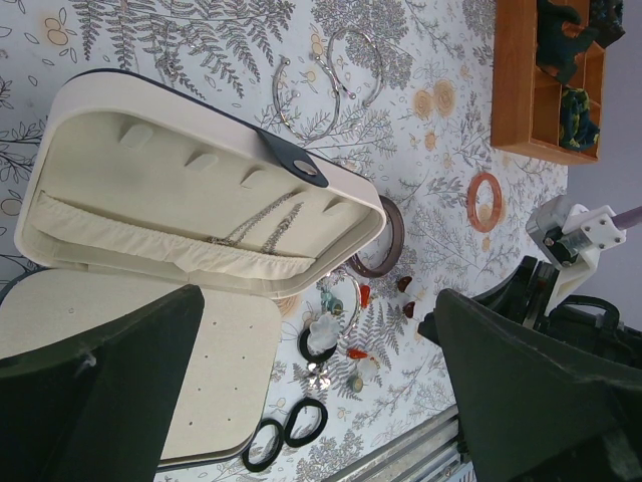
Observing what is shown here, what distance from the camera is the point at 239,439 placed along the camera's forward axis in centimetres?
25.8

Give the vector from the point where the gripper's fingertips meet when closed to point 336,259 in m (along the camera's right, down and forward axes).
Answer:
(0.012, -0.010, 0.092)

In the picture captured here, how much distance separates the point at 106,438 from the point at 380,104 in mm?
345

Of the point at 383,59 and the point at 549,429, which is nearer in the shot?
the point at 549,429

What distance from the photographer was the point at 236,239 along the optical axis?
221mm

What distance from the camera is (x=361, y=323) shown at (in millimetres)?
371

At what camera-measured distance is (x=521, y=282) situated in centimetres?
30.4

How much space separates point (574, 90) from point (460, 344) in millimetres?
541

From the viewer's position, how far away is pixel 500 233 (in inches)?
20.95

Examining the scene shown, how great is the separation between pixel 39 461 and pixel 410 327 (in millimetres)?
383

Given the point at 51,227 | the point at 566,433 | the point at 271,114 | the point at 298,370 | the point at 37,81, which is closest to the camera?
the point at 566,433

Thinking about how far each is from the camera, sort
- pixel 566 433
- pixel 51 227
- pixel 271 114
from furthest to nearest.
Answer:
1. pixel 271 114
2. pixel 51 227
3. pixel 566 433

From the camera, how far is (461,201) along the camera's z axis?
0.466 meters

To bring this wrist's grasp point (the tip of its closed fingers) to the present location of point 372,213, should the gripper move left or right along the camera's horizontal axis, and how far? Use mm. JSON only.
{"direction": "right", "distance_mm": 31}

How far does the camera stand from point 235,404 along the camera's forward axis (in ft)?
0.830

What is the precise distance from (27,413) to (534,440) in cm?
9.6

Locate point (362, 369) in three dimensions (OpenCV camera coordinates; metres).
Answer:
(0.037, 0.117, 0.372)

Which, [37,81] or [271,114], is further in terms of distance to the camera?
[271,114]

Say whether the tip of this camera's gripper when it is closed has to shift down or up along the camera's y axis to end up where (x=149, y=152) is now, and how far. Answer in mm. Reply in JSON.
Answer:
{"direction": "up", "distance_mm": 56}

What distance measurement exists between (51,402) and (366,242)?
174 mm

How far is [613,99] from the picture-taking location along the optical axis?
2.151ft

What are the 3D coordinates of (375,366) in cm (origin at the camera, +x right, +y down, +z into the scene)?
(5.1, 11.7, 38.2)

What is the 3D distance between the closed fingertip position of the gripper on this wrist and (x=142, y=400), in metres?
0.068

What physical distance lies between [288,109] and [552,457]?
0.916ft

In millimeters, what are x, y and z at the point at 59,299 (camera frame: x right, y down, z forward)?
(-127, 26, 186)

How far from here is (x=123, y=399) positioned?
0.094m

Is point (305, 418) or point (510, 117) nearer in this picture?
point (305, 418)
